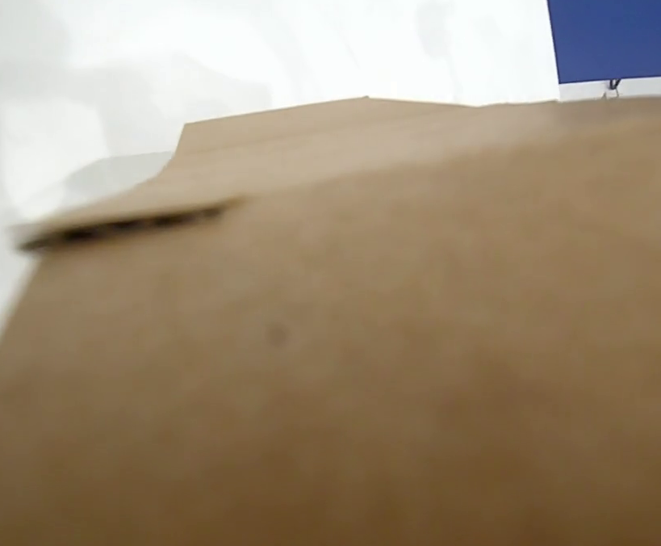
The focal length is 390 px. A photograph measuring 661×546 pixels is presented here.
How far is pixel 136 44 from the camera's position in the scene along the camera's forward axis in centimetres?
18.8

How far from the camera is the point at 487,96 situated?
0.399 metres

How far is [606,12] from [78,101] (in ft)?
3.697

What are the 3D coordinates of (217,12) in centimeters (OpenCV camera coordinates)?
(-6.2, -14.3, 21.1)

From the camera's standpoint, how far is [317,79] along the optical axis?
26.4cm

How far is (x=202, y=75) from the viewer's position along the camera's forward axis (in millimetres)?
213

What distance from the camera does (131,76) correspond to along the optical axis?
19.0 centimetres

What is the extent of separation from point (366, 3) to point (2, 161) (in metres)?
0.248

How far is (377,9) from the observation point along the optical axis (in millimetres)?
284

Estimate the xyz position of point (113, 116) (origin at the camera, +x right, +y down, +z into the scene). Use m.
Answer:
(-0.109, -0.079, 0.188)

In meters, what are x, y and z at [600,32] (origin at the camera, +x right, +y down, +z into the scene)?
(0.621, -0.554, 0.922)

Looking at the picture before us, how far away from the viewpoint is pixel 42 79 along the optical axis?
16.4 cm

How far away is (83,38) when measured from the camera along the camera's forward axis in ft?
0.564

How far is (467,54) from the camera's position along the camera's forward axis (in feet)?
1.191
